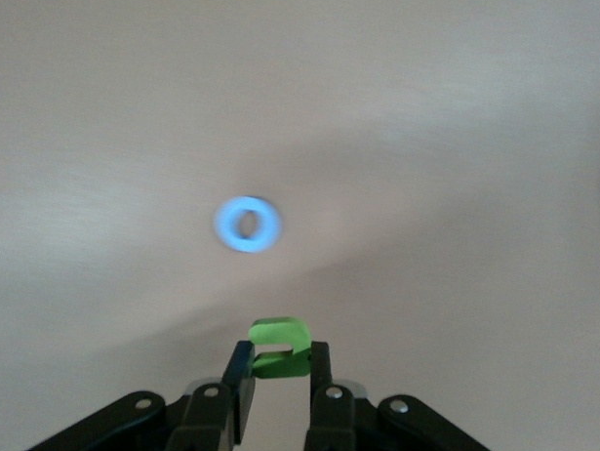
Question: Which is closer: the surface at (533, 394), the green letter at (298, 338)? Reply in plain English.
Answer: The green letter at (298, 338), by the look of it.

Question: In this image, is the surface at (79, 344) over 0.1 meters away from the camera?
Answer: Yep.

Question: Please determine how far apart the green letter at (298, 338) and the surface at (533, 394) are. Reply in plain English.
Answer: roughly 0.211 meters

